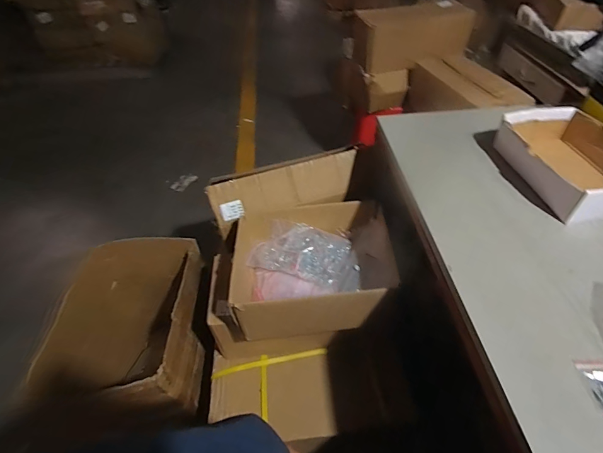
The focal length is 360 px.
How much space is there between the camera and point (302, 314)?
69.3cm

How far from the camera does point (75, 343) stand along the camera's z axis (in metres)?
1.02

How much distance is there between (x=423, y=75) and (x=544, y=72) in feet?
1.35

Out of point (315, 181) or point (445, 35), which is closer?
point (315, 181)

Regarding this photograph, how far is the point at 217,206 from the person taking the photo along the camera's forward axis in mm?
846

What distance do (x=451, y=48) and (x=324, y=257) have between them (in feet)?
3.03

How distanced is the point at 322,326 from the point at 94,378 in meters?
0.75

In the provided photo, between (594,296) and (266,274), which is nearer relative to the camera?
(594,296)

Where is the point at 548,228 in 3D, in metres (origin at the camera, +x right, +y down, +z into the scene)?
(0.379, 0.002, 0.516)

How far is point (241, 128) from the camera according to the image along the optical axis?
2109 millimetres

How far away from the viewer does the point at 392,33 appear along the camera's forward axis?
122.2 cm

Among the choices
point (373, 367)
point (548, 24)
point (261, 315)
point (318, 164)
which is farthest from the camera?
point (548, 24)

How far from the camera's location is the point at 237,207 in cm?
86.0

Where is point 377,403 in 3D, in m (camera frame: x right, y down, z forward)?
(0.161, 0.373, 0.742)

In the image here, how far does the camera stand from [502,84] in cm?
108.9

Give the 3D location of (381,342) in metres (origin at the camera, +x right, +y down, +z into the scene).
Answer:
(0.182, 0.263, 0.793)

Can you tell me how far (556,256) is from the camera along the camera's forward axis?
49.0 cm

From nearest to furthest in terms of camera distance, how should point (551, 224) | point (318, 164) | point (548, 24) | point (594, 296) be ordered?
point (594, 296), point (551, 224), point (318, 164), point (548, 24)

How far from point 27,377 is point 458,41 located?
155.2cm

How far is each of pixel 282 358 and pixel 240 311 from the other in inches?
11.21

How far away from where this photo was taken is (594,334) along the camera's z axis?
404 mm

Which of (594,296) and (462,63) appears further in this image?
(462,63)

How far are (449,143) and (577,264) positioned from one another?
12.54 inches
